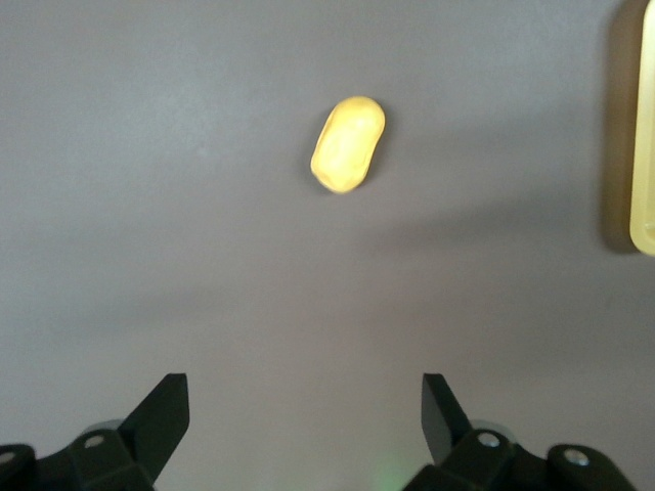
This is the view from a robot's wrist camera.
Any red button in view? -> No
